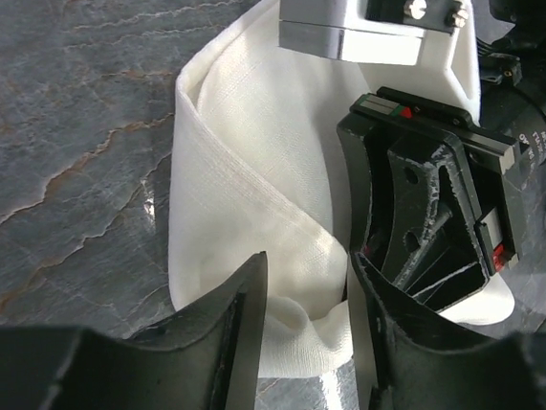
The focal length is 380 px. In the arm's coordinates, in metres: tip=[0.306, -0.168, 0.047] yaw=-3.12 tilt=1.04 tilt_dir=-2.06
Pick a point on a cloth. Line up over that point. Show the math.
Cloth: pixel (260, 182)
Where the gripper would land: (254, 252)
Offset right in the image ≈ -0.008 m
Offset up in the image ≈ 0.033 m
Image right, in the arm's axes = (cos(yaw), sin(yaw)) = (cos(-3.12), sin(-3.12)) = (-1.000, -0.022)
Image up, in the arm's axes = (-sin(yaw), cos(yaw)) = (0.022, -1.000)
Move = offset right × image right + offset up × image up = -0.008 × (-1.000, -0.022) + 0.033 × (0.022, -1.000) = (0.009, -0.033) m
Target = tip + move = (0.306, -0.168) + (0.009, -0.033) = (0.315, -0.201) m
Length of the move = √(0.009² + (-0.033)²) = 0.034 m
Lined up before the move (within 0.02 m)? 0.034 ≥ 0.02, so no
